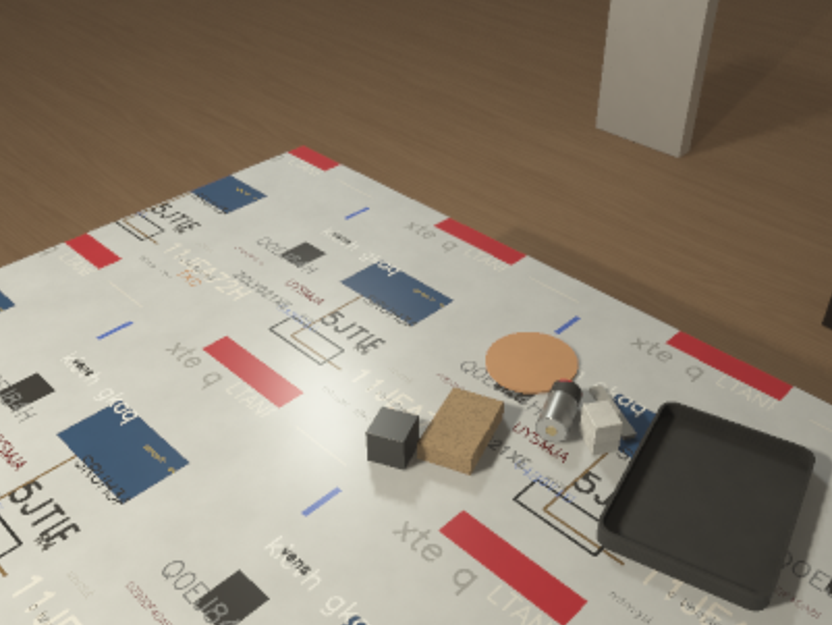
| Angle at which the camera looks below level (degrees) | 37 degrees |
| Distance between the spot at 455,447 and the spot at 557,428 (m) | 0.103 metres |
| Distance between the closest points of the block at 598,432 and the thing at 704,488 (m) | 0.019 metres |
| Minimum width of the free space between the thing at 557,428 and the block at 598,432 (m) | 0.007 metres |
